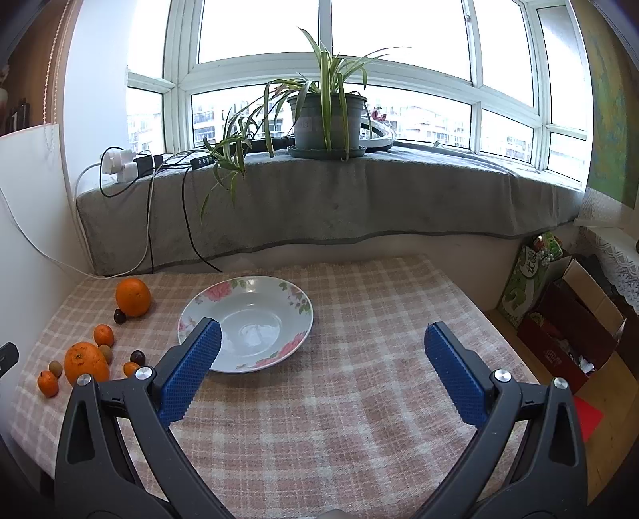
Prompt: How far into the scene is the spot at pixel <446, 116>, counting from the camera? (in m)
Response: 1.109

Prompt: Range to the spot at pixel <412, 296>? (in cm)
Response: 37.5

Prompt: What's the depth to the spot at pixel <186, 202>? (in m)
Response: 0.400

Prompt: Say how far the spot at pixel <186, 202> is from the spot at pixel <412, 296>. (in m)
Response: 0.429

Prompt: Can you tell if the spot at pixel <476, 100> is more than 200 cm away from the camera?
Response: nope

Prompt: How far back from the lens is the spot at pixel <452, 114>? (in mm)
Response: 1104

